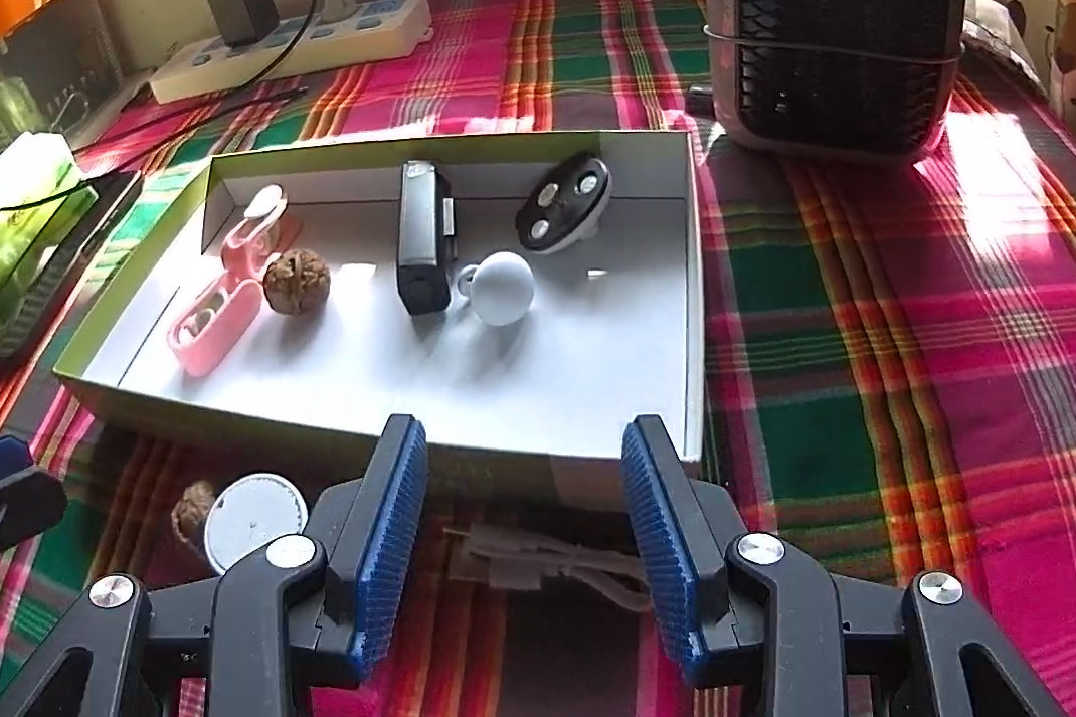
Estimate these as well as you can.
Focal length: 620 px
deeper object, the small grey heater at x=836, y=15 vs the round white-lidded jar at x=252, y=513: small grey heater
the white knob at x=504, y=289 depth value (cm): 21.7
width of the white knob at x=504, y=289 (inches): 1.0
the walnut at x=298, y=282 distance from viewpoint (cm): 23.2
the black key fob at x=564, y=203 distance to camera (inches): 9.5
